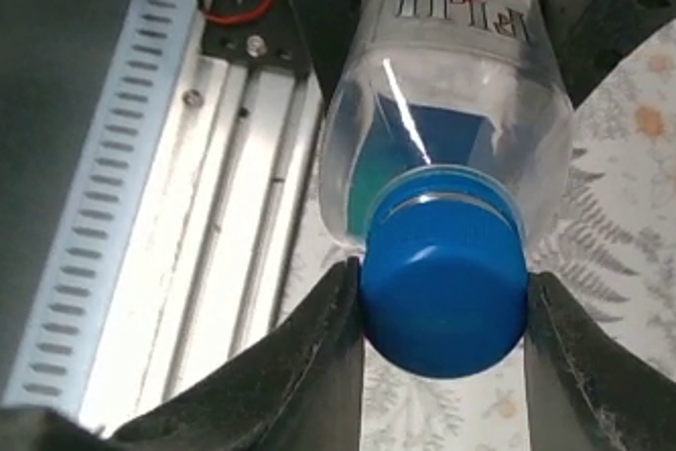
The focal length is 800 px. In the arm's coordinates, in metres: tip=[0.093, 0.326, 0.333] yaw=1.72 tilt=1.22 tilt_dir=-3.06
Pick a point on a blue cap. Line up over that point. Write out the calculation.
Blue cap: at (445, 285)
Going straight down, the gripper lands at: (449, 286)
Offset right in the picture ≈ -0.003 m
Offset up in the picture ≈ -0.004 m
Picture right, in the arm's axes = (cos(yaw), sin(yaw)) = (cos(1.72), sin(1.72)) = (-0.149, 0.989)
Picture up, in the arm's axes = (-sin(yaw), cos(yaw)) = (-0.989, -0.149)
Move = offset right × picture right + offset up × picture up = -0.003 × (-0.149, 0.989) + (-0.004) × (-0.989, -0.149) = (0.004, -0.002) m
Target = tip + move = (0.093, 0.326) + (0.004, -0.002) = (0.097, 0.324) m
Length of the move = √(0.004² + (-0.002)²) = 0.004 m
Lined up before moving (within 0.02 m)? 0.004 < 0.02, so yes
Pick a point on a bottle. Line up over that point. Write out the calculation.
Bottle: at (451, 116)
Going straight down, the gripper lands at: (449, 286)
Offset right in the picture ≈ 0.002 m
Offset up in the picture ≈ 0.040 m
Picture right, in the arm's axes = (cos(yaw), sin(yaw)) = (cos(1.72), sin(1.72)) = (-0.149, 0.989)
Picture up, in the arm's axes = (-sin(yaw), cos(yaw)) = (-0.989, -0.149)
Move = offset right × picture right + offset up × picture up = 0.002 × (-0.149, 0.989) + 0.040 × (-0.989, -0.149) = (-0.040, -0.004) m
Target = tip + move = (0.093, 0.326) + (-0.040, -0.004) = (0.053, 0.322) m
Length of the move = √((-0.040)² + (-0.004)²) = 0.040 m
Lined up before moving (within 0.02 m)? 0.040 ≥ 0.02, so no
